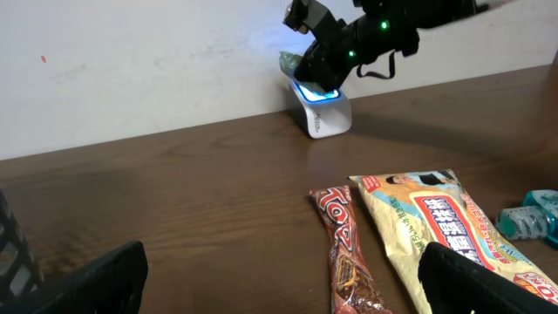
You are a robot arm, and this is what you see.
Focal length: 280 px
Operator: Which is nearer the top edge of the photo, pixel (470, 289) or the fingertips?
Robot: The fingertips.
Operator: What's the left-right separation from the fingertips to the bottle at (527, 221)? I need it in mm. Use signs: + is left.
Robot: -252
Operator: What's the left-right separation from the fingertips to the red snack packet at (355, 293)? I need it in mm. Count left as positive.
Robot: -63
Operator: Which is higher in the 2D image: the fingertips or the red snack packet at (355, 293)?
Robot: The fingertips.
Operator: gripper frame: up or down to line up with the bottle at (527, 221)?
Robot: down
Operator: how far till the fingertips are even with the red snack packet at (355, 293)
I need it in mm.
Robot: 91
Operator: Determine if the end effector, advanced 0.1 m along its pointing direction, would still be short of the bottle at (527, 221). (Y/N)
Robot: Y.
